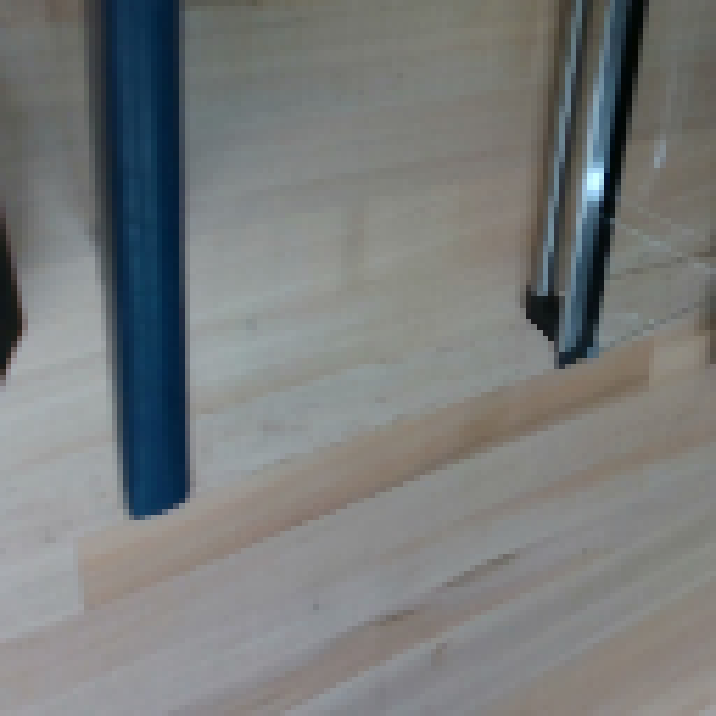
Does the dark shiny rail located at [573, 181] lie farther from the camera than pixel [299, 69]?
Yes.
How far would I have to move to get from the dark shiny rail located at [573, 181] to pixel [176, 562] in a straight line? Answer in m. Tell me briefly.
Around 0.274 m, point to point.
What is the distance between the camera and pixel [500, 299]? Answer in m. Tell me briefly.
Somewhere near 0.428 m.
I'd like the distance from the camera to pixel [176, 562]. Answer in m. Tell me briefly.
About 0.386 m from the camera.
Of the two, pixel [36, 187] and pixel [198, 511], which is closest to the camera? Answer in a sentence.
Pixel [36, 187] is nearer.
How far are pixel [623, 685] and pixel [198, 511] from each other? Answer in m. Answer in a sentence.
I get 0.432 m.
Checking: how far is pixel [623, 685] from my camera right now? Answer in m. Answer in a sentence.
I'd say 0.622 m.
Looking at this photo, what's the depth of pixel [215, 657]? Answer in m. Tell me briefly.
Roughly 0.414 m from the viewpoint.
